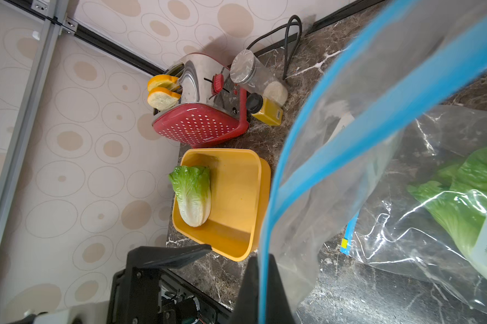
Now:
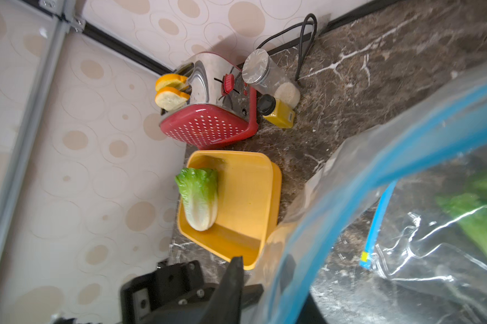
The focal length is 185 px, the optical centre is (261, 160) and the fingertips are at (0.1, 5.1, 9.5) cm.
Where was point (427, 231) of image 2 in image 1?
[398, 217]
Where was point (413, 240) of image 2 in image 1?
[386, 226]
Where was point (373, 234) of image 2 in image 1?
[352, 223]
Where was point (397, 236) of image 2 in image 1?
[374, 224]
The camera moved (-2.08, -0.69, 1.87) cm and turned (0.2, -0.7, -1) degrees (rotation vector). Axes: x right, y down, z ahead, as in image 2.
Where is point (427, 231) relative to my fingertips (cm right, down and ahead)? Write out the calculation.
Match in image 1: (398, 217)
Lens distortion: small
Without the rotation = (398, 217) rotated by (-0.2, 0.7, 1) degrees = (401, 221)
Shift in x = 401 - 427 = -26 px
Pixels from centre = 401 - 261 = 140 px
Depth = (focal length × move right - pixels from centre × move ahead) / shift = (185 × (-2.08) - 140 × 1.87) / (-26) = (-384.8 - 261.8) / (-26) = -646.6 / (-26) = 24.9 cm
Right of the camera ≈ 22.4 cm
Down from the camera ≈ 9.0 cm
From the fingertips = (right, down, depth) - fingertips = (22.4, 9.0, 24.9) - (0.1, 5.1, 9.5) = (22.3, 3.9, 15.4) cm
If I closed now, would that point be between the fingertips? no
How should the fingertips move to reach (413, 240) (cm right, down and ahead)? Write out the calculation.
Match in image 1: (386, 226)
Lens distortion: small
Without the rotation = (386, 226) rotated by (-0.2, 0.7, 1) degrees = (388, 229)
Shift in x = 388 - 413 = -25 px
Pixels from centre = 388 - 261 = 127 px
Depth = (focal length × move right - pixels from centre × move ahead) / shift = (185 × (-2.08) - 127 × 1.87) / (-25) = (-384.8 - 237.49) / (-25) = -622.29 / (-25) = 24.9 cm
Right of the camera ≈ 20.5 cm
Down from the camera ≈ 10.0 cm
From the fingertips = (right, down, depth) - fingertips = (20.5, 10.0, 24.9) - (0.1, 5.1, 9.5) = (20.4, 4.9, 15.4) cm
If I closed now, would that point be between the fingertips? no
